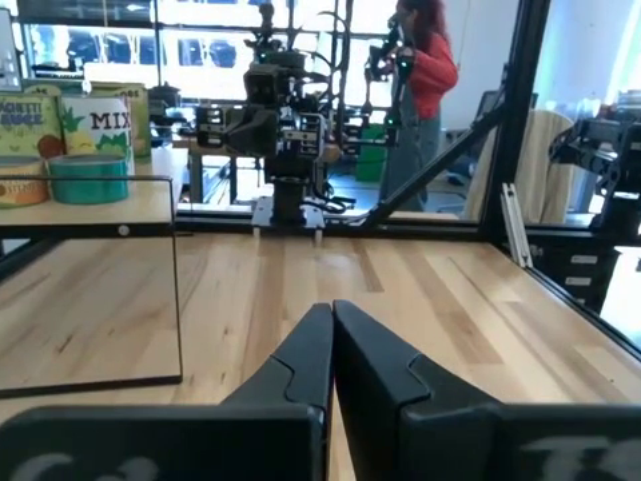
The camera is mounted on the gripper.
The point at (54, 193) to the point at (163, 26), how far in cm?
approx. 375.6 cm

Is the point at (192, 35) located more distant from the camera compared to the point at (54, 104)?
yes

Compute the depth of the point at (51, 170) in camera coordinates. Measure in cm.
approx. 34.1 cm

